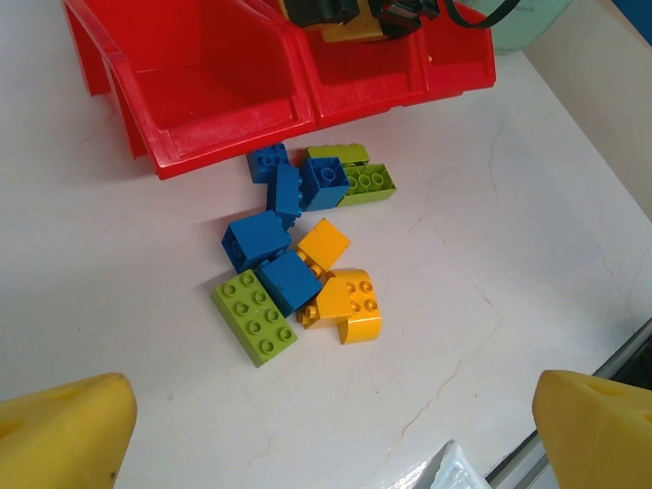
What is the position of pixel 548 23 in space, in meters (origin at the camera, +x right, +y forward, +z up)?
(0.364, 0.649, 0.360)

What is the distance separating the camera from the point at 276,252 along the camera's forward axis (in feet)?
1.00

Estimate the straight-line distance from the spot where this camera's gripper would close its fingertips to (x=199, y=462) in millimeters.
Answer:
202

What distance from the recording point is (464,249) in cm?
43.0

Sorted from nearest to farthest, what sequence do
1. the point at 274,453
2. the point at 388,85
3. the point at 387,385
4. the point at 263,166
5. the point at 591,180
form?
the point at 274,453
the point at 388,85
the point at 387,385
the point at 263,166
the point at 591,180

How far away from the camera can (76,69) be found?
334mm

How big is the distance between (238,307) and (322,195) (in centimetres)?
12.0

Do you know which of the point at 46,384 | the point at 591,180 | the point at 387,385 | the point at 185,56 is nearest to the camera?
the point at 46,384

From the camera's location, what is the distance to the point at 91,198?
11.52 inches

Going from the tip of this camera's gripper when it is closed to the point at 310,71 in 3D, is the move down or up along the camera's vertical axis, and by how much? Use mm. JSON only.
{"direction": "up", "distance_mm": 148}

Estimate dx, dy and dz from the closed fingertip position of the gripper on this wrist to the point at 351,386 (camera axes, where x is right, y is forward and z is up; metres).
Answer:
(0.018, 0.217, -0.076)

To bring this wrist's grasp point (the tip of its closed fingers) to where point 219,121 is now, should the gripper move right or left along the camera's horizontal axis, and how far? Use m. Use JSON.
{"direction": "left", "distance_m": 0.063}

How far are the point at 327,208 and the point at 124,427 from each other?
0.29 metres

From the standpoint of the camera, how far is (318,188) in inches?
13.07

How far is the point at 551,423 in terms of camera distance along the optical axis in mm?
87

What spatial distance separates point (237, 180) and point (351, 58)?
0.16 meters

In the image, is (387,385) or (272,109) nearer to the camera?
(272,109)

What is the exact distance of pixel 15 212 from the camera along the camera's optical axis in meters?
0.27

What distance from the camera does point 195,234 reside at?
31.3 centimetres

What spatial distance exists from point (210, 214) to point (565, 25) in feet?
2.43

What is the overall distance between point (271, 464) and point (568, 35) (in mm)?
827

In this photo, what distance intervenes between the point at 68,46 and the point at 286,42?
0.21 metres

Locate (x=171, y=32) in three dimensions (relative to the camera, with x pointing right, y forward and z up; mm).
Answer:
(-138, 353, 188)

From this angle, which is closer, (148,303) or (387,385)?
(148,303)

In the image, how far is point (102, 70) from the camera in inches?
12.45

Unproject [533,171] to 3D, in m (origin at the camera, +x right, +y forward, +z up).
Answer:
(0.289, 0.556, 0.101)
